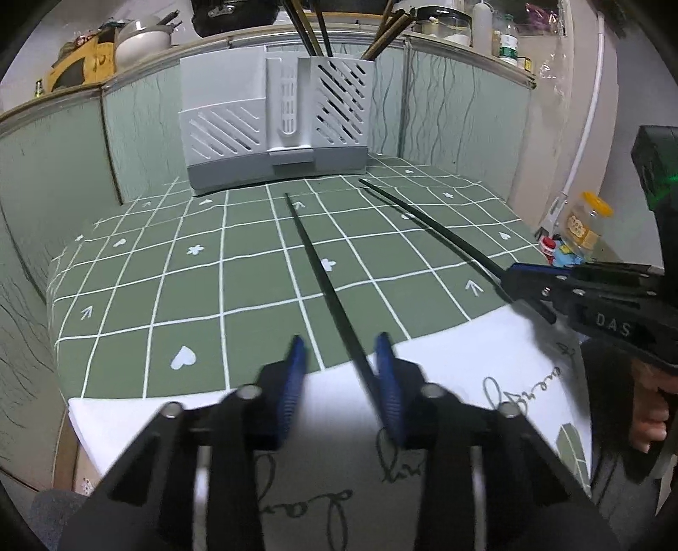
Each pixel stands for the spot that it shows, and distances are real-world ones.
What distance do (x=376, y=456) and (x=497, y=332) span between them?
0.106 metres

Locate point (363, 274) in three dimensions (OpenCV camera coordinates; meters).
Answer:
(0.017, -0.004, 0.173)

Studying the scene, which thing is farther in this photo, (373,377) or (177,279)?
(177,279)

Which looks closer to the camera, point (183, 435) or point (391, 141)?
point (183, 435)

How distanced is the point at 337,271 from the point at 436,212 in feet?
0.483

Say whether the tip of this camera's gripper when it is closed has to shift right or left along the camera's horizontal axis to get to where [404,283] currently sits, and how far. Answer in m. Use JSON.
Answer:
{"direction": "right", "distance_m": 0.044}

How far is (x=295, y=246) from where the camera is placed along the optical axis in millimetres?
194

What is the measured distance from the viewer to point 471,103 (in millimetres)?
533

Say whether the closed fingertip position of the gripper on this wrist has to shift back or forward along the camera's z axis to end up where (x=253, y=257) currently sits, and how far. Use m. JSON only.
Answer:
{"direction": "forward", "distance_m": 0.051}

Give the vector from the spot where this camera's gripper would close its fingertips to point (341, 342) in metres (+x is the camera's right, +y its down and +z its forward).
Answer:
(0.002, -0.003, 0.002)

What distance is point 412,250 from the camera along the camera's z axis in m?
0.198

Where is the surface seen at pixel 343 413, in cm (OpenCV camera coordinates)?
(0.2, 5.7, 10.2)

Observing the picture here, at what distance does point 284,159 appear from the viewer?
28.4cm

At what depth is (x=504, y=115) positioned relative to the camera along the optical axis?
0.549m

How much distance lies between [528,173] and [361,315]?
0.853 metres

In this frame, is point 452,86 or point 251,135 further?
point 452,86

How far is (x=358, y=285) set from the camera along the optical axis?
0.165m

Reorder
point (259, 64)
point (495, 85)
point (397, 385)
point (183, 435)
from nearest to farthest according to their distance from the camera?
point (183, 435), point (397, 385), point (259, 64), point (495, 85)

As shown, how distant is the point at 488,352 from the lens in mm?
128

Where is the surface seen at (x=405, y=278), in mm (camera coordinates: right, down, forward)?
(45, -2, 173)

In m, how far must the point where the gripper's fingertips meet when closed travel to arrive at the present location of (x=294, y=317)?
0.031

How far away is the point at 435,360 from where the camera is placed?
12.5 centimetres

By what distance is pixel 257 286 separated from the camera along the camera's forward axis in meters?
0.160

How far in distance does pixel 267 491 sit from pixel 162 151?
81.7 centimetres

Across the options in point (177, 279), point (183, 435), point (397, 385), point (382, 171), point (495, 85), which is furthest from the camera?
point (495, 85)

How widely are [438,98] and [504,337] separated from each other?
670mm

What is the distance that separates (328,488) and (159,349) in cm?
11.3
